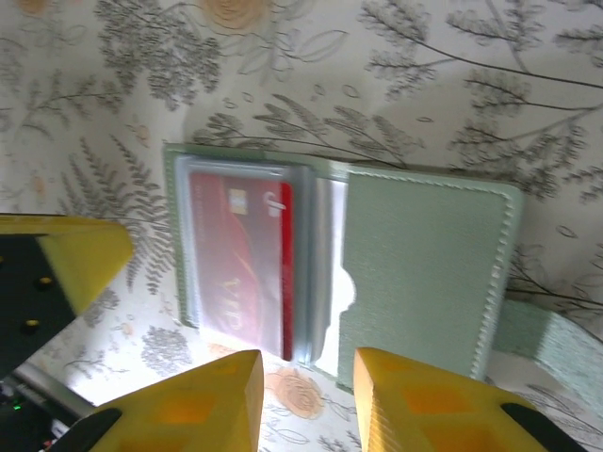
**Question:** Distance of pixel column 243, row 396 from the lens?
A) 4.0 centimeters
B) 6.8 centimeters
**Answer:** B)

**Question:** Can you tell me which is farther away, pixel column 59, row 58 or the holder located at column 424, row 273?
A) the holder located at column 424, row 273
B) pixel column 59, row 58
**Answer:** B)

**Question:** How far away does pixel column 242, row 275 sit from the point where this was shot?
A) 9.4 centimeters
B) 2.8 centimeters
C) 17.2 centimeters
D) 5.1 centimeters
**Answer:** C)

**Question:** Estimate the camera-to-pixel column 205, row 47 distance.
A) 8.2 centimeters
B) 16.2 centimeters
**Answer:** B)

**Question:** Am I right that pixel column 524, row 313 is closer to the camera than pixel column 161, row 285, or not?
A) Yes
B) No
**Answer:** A)

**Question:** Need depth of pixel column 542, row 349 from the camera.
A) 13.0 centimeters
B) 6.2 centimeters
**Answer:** A)

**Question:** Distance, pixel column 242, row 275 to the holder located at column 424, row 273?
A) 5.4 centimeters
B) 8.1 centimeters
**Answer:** B)

